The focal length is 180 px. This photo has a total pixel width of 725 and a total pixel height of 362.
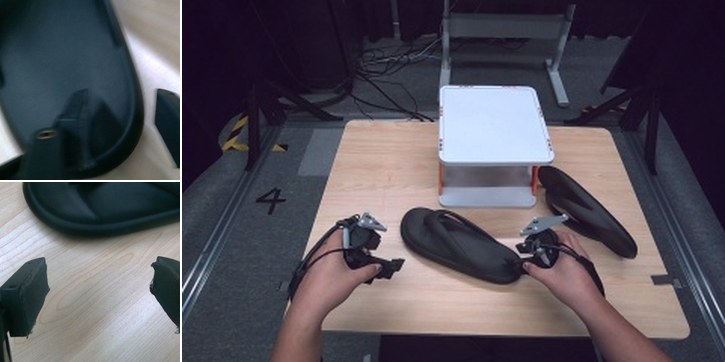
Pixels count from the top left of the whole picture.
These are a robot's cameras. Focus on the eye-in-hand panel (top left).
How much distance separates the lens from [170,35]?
14.2 cm

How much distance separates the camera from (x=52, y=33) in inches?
5.44

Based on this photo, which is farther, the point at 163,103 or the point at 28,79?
the point at 28,79

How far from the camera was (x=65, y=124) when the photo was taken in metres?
0.071

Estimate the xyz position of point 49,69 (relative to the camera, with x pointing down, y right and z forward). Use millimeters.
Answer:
(-14, -28, 127)

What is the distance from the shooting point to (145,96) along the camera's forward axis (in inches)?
4.73

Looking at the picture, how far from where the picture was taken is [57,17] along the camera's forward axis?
0.466 feet

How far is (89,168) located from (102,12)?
0.362 feet

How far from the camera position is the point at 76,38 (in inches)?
5.23

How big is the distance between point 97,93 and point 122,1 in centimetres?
10.0

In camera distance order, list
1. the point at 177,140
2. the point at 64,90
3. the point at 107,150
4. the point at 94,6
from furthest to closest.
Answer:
the point at 94,6
the point at 64,90
the point at 107,150
the point at 177,140

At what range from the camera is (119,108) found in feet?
0.342

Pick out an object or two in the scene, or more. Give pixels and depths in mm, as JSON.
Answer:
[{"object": "sandal", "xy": [57, 53], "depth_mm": 131}]

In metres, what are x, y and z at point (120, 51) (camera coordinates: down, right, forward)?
(-0.026, 0.021, 0.121)

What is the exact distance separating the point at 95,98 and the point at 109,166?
3.9cm

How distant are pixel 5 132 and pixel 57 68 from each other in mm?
59

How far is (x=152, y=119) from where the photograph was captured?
0.353 feet

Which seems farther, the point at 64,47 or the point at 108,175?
the point at 64,47
